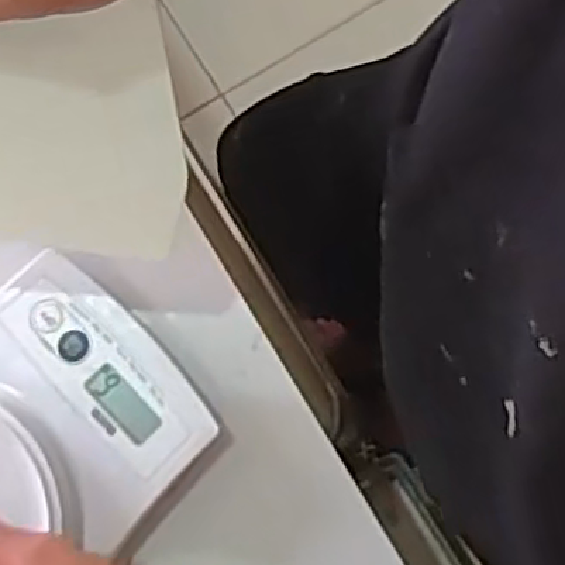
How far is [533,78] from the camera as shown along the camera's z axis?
0.747 feet

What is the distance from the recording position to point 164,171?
38.2cm

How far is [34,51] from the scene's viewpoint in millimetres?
349

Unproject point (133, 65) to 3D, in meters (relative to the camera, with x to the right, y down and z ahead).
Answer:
(-0.056, -0.081, 0.353)

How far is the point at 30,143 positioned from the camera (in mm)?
369

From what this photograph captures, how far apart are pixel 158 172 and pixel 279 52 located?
1.004 meters

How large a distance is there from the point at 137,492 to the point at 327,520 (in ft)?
0.287

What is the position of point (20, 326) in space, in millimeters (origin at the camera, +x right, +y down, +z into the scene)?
(-122, 19, 454)

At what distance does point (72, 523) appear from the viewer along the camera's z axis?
436 mm

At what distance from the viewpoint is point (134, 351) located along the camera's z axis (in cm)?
45.2

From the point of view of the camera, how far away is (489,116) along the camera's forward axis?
10.06 inches

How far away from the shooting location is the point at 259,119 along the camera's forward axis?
76.2 centimetres

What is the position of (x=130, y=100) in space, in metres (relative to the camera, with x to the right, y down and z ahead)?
(-0.058, -0.069, 0.361)

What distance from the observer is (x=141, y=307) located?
1.551ft
